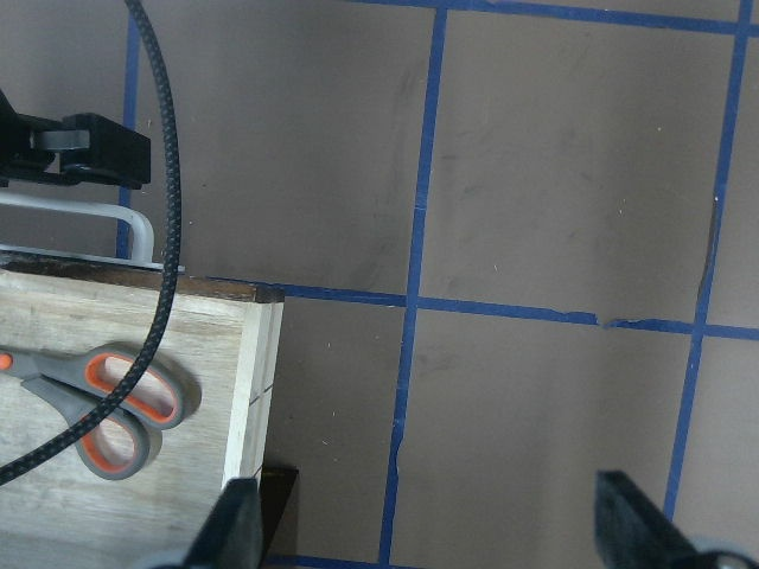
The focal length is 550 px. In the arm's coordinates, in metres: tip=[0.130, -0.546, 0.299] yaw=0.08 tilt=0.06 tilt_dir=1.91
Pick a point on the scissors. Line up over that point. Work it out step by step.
Scissors: pixel (72, 384)
Where the gripper would land: (405, 339)
Offset right in the picture ~ -0.209 m
Offset up in the picture ~ -0.006 m
Picture right, in the arm's axes = (cos(yaw), sin(yaw)) = (cos(0.08), sin(0.08)) = (0.997, 0.080)
Picture up, in the arm's axes = (-sin(yaw), cos(yaw)) = (-0.080, 0.997)
Move = offset right * picture right + offset up * picture up = -0.209 * (0.997, 0.080) + (-0.006) * (-0.080, 0.997) = (-0.208, -0.023) m
Goal = tip + move = (0.130, -0.546) + (-0.208, -0.023) = (-0.078, -0.569) m
Length of the move = sqrt((-0.208)**2 + (-0.023)**2) = 0.209 m
Lined up before moving (within 0.02 m)? 0.209 >= 0.02, so no
